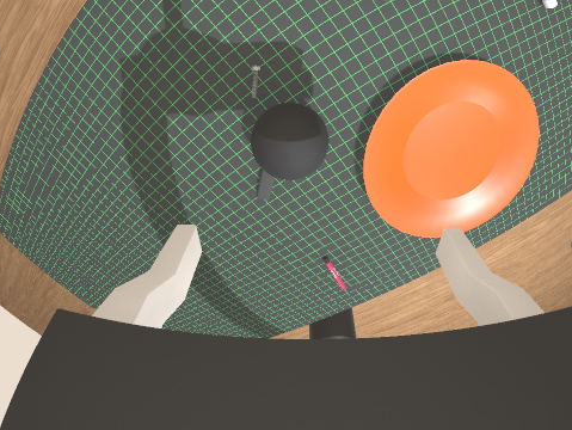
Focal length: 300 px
I'm checking: the ball seen at [289, 141] further than 10 in from the camera?
no

How far off is the bolt seen at [254, 79] from whoever took this picture?
The bolt seen at [254, 79] sits 9.6 in from the camera.

Give me the range from the camera to the spot at [149, 221].
Looking through the camera, the spot at [149, 221] is about 14.0 in away.

Give me the depth of the plug seen at [265, 185].
The camera sees the plug seen at [265, 185] at a depth of 12.1 in.

